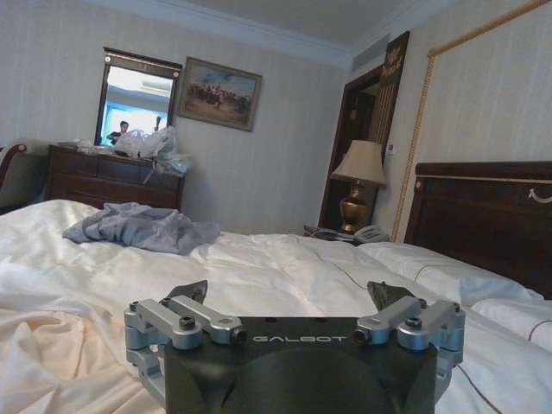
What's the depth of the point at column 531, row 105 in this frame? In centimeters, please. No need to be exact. 158 centimeters
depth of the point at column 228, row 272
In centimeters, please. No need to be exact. 104 centimeters
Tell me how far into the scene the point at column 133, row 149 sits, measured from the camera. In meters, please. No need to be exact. 3.17 meters
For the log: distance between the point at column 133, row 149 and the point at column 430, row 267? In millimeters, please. 2751 millimeters
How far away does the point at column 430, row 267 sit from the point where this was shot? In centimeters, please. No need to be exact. 149 centimeters
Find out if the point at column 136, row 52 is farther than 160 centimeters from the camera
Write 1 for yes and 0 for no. 1
